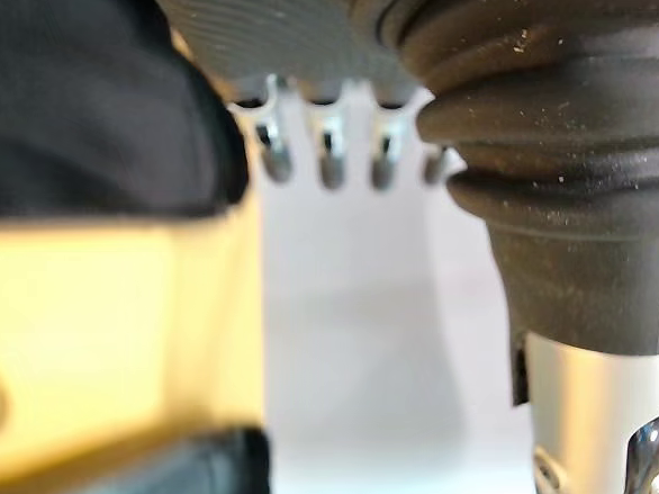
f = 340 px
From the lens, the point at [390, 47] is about 7 centimeters away.
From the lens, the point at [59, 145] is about 16 centimeters away.
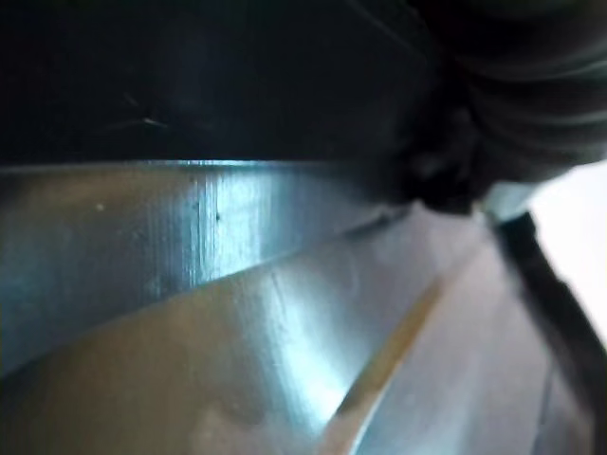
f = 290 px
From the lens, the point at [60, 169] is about 8 centimeters away.
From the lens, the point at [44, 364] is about 8 centimeters away.
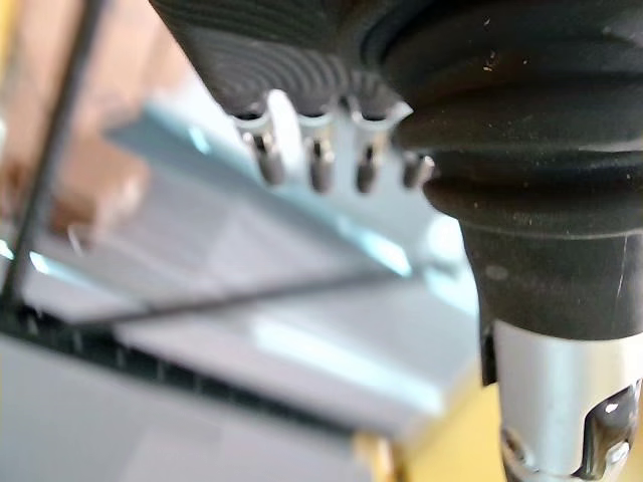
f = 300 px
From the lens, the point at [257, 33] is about 7 centimeters away.
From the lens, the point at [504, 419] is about 6 centimeters away.
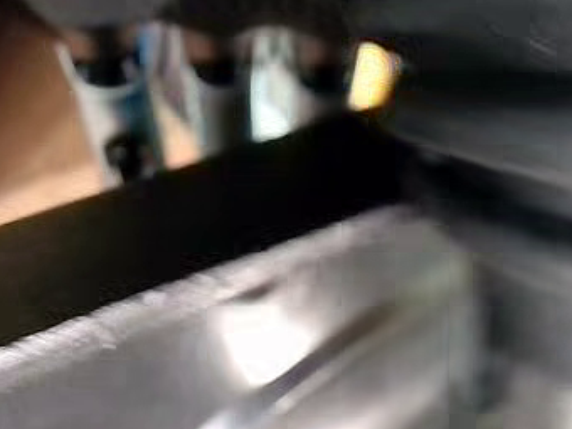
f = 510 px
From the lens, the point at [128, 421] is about 10 centimeters away.
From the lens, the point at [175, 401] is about 10 centimeters away.
